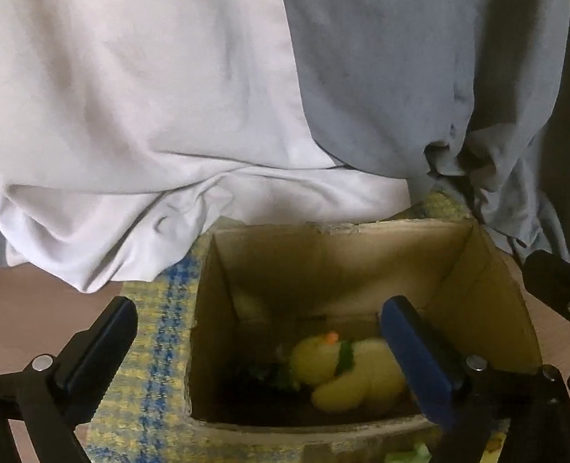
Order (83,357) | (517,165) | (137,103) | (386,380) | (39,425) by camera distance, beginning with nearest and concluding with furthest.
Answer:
1. (39,425)
2. (83,357)
3. (386,380)
4. (137,103)
5. (517,165)

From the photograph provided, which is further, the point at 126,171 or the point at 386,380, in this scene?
the point at 126,171

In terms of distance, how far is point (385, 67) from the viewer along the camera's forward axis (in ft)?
0.91

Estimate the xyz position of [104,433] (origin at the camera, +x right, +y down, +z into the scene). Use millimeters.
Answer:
(-184, 221, 233)

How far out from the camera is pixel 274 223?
44.1 centimetres

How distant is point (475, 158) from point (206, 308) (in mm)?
408

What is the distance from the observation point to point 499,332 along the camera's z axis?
0.20 meters

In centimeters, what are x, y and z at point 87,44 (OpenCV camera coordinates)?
(-19.3, -18.5, 21.5)

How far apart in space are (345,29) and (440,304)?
0.31 metres

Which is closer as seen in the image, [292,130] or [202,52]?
[202,52]

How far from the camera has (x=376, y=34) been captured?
0.25 meters

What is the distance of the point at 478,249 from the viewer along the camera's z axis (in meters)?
0.23

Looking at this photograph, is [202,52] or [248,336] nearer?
[202,52]

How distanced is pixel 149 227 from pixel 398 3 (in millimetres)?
384

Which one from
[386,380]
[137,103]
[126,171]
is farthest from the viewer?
[126,171]

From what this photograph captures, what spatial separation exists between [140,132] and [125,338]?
0.927 feet

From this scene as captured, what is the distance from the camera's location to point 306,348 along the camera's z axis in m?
0.26

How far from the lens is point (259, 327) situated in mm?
330

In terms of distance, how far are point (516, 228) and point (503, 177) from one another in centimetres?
10.3

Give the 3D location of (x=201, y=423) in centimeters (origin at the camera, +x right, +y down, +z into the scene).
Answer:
(-4.2, 10.3, 13.5)

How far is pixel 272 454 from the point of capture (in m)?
0.24

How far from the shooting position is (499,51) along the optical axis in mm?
262

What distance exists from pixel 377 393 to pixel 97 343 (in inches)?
8.89
